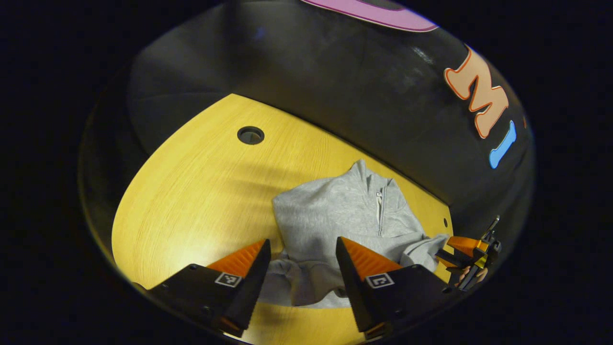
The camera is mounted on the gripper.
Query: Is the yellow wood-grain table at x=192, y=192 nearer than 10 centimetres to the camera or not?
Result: No
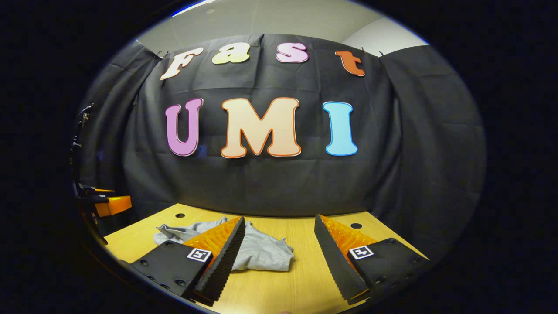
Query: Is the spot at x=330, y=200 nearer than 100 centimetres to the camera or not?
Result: Yes
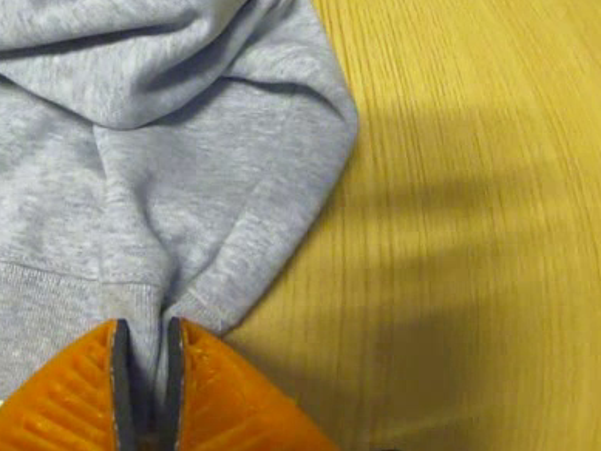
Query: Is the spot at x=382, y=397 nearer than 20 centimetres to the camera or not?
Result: Yes
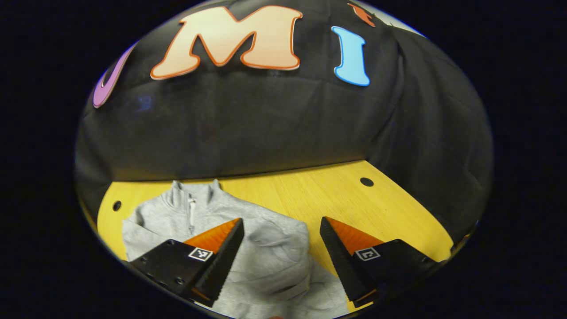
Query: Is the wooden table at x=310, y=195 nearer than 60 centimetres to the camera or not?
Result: Yes
